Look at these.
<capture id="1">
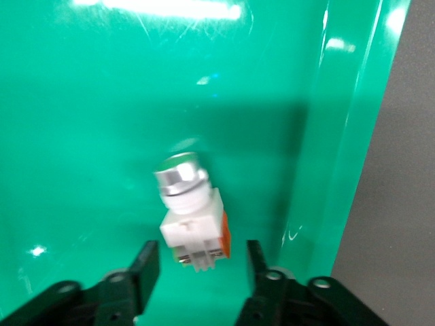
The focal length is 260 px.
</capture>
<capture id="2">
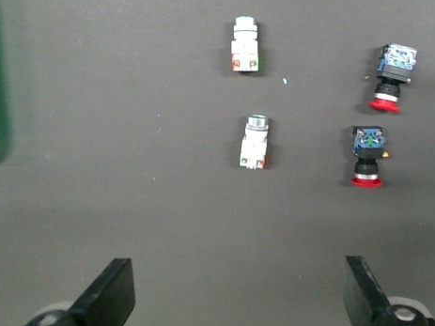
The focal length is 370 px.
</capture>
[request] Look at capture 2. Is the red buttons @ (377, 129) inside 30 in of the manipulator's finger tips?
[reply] Yes
